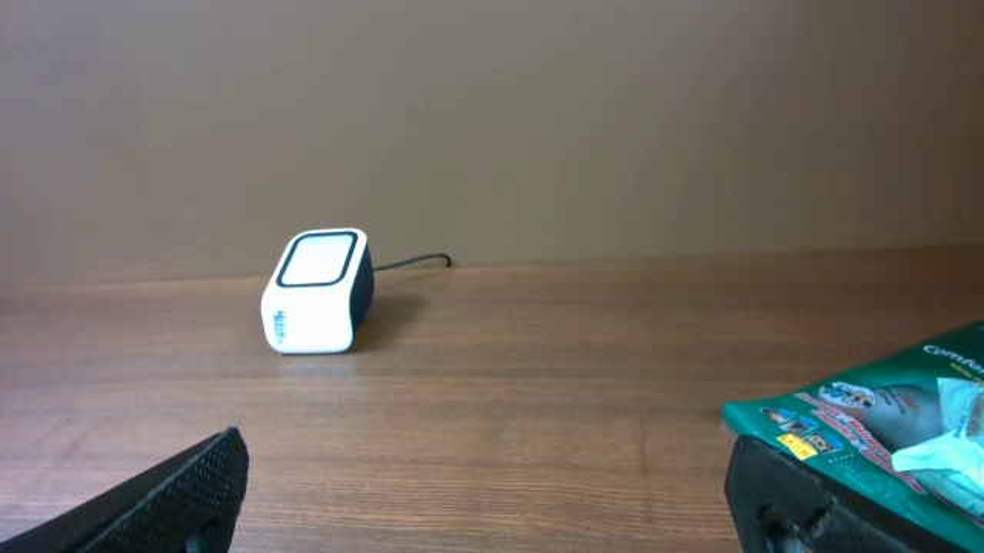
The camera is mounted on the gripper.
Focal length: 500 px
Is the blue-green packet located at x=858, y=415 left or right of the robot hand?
right

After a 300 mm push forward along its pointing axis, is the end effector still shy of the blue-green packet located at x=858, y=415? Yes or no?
No.

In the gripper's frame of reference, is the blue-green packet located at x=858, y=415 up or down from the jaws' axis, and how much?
Down by 153 mm.

